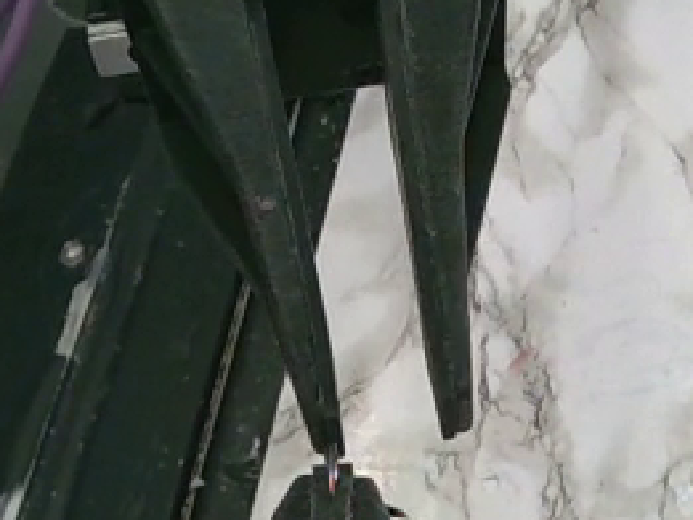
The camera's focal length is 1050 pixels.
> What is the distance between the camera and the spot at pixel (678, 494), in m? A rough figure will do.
0.35 m
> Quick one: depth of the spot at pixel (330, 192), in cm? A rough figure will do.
46 cm
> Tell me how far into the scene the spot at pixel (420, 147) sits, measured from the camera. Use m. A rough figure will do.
0.15 m
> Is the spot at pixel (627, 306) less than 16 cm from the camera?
no
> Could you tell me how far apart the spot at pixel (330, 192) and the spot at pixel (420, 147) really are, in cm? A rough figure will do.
31 cm
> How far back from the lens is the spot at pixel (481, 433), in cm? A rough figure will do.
38 cm
